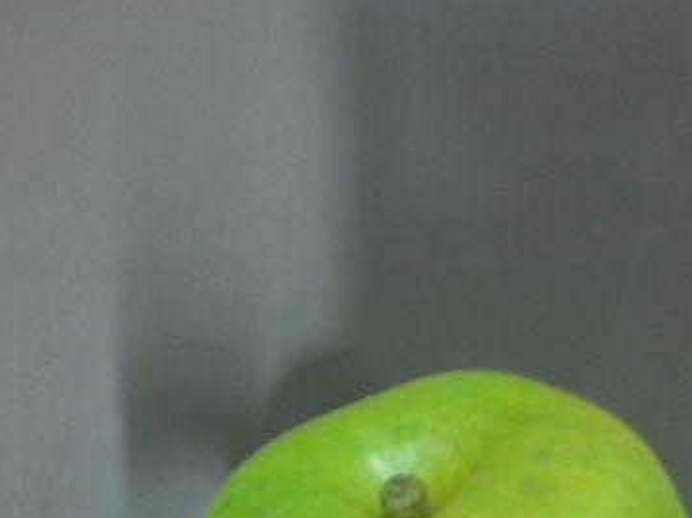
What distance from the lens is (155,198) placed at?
19.3 cm

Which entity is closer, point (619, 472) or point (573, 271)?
point (619, 472)

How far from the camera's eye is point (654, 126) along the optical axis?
0.191 m

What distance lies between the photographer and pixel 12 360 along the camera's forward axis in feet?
0.636

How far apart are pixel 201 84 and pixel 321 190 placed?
3.3 centimetres

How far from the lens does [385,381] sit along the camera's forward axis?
0.194 m

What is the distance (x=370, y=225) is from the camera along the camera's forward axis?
193 mm

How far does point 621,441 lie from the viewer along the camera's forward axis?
0.496 feet

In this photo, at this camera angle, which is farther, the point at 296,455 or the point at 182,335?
the point at 182,335

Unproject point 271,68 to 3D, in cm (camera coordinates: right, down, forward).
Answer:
(-1.6, -4.0, 19.2)

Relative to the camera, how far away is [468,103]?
192 mm

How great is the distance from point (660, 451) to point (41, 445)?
0.135m

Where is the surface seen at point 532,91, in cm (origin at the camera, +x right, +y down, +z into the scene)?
(4.0, -3.5, 19.1)

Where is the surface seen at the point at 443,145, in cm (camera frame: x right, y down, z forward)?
(2.1, -2.4, 19.2)

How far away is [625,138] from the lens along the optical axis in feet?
0.628

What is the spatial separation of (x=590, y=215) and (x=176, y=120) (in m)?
0.090

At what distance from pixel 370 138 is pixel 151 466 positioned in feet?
0.280

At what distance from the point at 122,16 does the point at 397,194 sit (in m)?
0.068

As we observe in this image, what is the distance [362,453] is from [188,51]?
0.095 metres

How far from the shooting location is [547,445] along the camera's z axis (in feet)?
0.463
